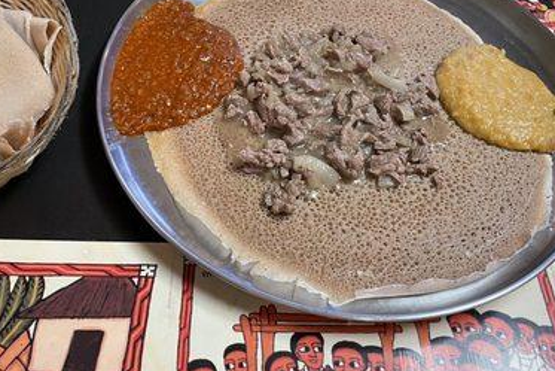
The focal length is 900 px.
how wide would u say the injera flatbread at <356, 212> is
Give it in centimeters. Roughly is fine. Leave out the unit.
28
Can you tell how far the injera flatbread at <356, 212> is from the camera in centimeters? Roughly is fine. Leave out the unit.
63
